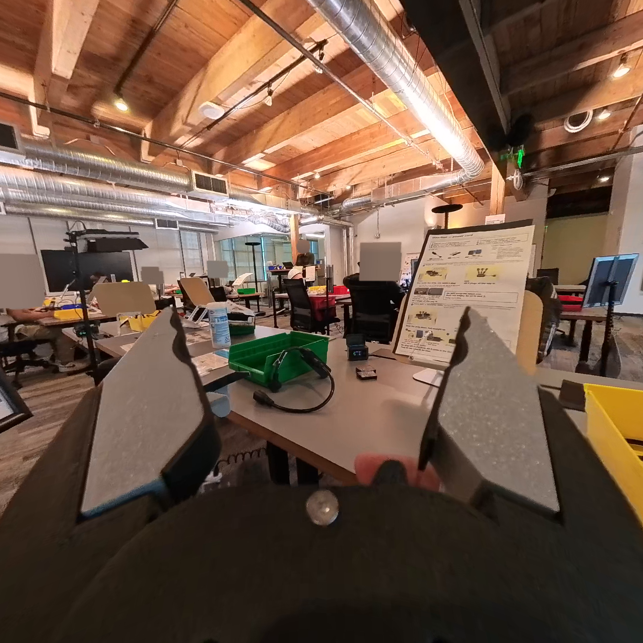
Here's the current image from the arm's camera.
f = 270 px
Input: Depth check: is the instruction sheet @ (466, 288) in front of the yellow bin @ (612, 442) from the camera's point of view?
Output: no
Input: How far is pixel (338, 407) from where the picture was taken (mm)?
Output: 679mm.
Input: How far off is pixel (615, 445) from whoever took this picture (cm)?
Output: Roughly 38.1cm.
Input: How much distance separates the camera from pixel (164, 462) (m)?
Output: The depth is 0.060m.
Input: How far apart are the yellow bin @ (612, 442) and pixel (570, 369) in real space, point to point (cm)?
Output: My estimate is 322.0cm.
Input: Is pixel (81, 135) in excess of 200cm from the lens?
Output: yes
